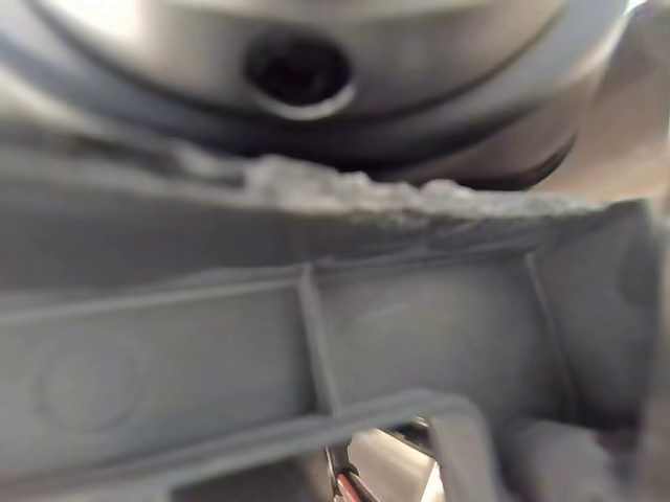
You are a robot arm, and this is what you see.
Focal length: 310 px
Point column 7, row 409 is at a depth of 0.038 m.
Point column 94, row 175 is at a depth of 0.038 m.
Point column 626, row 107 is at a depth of 0.083 m.
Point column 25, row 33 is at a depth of 0.043 m.
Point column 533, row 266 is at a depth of 0.074 m.
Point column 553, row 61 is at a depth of 0.056 m.
